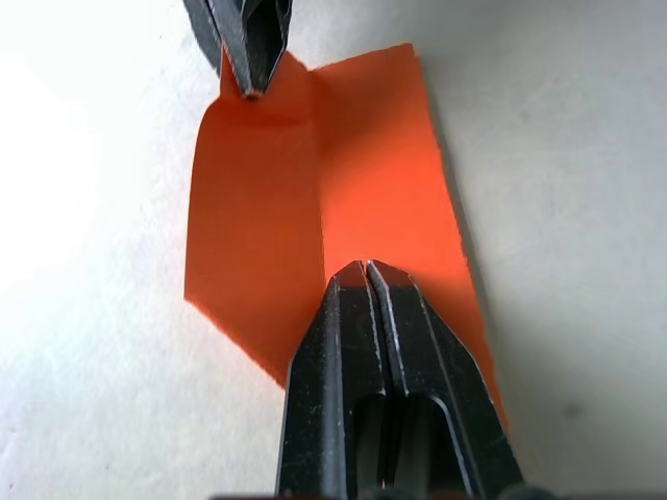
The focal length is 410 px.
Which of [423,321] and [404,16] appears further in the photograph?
[404,16]

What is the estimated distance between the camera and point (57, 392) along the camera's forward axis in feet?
0.409

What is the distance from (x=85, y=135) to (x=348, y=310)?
6.19 inches

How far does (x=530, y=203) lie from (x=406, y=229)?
0.033 m

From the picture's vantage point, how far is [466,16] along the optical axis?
137 mm

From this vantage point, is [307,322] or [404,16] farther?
[404,16]

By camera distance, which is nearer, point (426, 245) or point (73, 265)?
point (426, 245)

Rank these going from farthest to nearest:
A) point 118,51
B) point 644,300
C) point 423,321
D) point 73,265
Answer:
point 118,51 > point 73,265 > point 644,300 > point 423,321

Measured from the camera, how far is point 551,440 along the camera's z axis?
85 millimetres

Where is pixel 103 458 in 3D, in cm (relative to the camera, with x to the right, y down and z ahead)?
(-6.3, 5.7, 11.2)

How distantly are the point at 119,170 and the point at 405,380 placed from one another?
144mm

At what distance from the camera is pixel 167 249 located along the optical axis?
0.445ft

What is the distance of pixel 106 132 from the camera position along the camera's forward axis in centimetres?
16.8

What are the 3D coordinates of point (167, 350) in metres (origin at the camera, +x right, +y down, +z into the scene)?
(-0.049, 0.030, 0.120)

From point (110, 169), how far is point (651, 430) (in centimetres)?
18.2

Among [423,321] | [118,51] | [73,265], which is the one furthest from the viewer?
[118,51]

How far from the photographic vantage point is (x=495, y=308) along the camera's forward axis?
0.098 m

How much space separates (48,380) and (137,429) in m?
0.039

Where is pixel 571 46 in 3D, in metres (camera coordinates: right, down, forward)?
(0.071, -0.061, 0.122)

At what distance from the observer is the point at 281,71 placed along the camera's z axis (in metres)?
0.122

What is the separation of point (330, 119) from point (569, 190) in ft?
0.232

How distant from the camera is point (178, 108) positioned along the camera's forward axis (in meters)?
0.162

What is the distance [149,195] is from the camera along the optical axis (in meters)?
0.148
